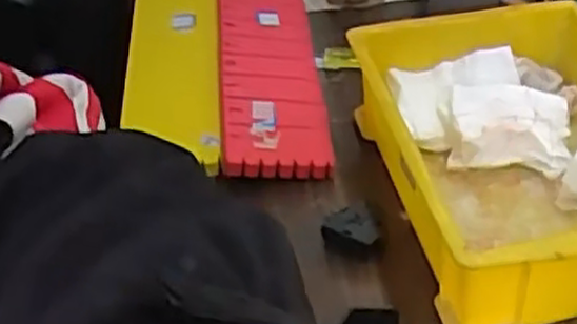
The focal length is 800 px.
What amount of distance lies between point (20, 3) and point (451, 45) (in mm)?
509

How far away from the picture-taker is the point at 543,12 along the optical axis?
570mm

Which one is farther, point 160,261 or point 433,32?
point 433,32

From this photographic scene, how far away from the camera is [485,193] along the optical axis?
0.53 meters

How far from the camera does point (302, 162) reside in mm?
547

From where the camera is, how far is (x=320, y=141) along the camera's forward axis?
0.56m

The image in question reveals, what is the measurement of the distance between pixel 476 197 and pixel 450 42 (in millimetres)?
126

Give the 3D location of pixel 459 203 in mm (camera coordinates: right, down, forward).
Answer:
(114, 28, 522)

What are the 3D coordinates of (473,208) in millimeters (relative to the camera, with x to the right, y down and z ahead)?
(123, 31, 524)

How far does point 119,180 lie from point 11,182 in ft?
0.12

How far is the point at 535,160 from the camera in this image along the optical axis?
0.52 meters

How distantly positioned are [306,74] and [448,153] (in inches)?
5.90

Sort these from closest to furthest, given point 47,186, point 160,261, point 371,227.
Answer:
point 160,261 → point 47,186 → point 371,227

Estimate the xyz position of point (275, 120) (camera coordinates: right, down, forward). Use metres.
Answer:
(-0.008, -0.030, 0.580)

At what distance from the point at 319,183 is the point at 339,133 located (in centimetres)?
7.1

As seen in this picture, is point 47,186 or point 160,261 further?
point 47,186

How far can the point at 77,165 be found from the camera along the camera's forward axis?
10.43 inches

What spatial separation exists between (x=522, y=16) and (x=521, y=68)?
40 millimetres

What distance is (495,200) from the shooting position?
52.4cm

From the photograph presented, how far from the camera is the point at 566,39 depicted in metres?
0.57

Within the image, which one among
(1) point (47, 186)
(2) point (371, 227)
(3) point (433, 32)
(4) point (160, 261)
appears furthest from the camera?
(3) point (433, 32)

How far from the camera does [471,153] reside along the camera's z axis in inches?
20.87
